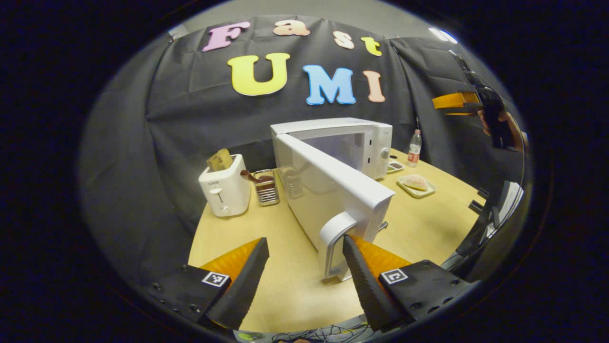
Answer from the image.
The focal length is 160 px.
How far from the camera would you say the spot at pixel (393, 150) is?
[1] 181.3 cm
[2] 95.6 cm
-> 2
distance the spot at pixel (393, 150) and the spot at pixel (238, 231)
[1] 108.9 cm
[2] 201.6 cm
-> 1
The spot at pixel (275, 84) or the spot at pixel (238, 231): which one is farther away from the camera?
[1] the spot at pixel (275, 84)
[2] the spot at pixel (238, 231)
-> 1
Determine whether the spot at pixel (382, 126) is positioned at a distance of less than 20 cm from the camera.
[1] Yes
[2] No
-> 2
